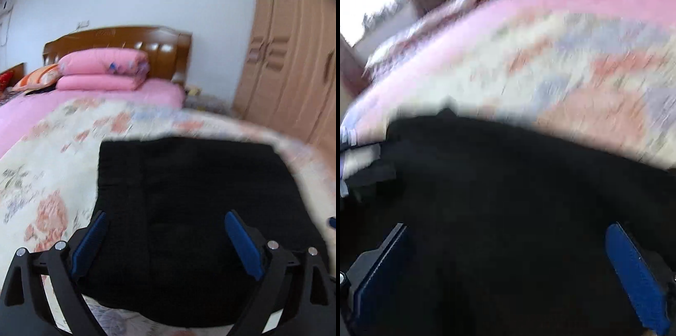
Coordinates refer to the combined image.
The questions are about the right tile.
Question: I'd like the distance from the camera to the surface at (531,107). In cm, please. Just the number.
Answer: 29.1

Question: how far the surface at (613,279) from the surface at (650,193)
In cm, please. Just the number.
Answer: 5.4

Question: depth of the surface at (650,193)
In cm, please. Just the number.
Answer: 13.3

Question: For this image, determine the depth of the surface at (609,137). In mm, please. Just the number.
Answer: 210

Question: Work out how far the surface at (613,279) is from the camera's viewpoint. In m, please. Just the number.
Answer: 0.120

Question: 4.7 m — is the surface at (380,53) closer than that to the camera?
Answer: Yes

